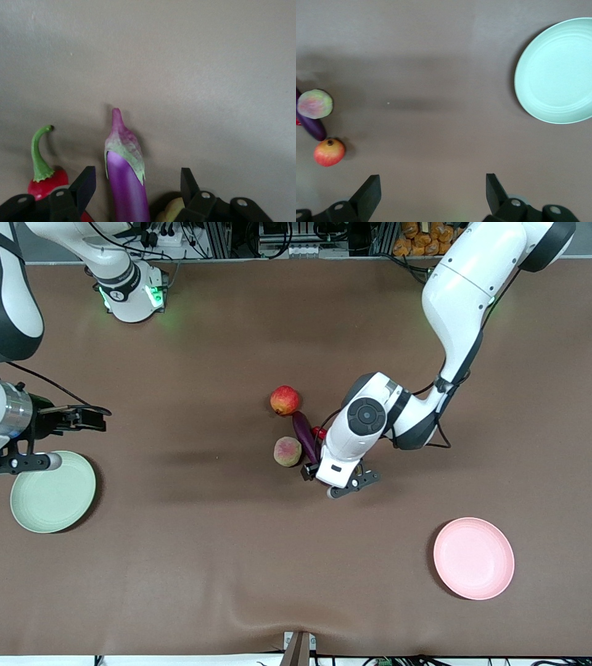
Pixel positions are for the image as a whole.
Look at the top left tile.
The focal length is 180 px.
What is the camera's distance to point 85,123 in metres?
0.184

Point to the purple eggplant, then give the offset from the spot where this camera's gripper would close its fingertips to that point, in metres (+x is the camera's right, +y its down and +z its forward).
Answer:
(125, 177), offset (-0.011, -0.004, -0.003)

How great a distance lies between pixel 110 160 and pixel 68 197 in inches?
2.32

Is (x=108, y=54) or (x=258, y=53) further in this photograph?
(x=258, y=53)

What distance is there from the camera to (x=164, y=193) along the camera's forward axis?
21.5 cm

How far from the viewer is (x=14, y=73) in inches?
6.48

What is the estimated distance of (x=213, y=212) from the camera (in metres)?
0.100

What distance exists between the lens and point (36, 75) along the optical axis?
6.60 inches

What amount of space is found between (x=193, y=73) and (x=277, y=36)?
0.334 feet

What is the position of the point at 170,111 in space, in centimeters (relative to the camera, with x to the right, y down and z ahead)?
(2.3, -0.2, 19.4)

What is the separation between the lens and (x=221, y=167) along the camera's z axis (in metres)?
0.220

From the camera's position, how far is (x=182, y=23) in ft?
0.580

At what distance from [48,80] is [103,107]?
58mm

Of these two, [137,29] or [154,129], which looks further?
[154,129]

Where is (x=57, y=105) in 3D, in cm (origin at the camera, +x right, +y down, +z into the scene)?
(-9.1, -0.8, 17.6)

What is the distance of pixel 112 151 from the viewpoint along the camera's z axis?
16.1 centimetres

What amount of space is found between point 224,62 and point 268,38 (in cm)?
5.6

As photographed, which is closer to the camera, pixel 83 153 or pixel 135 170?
pixel 135 170
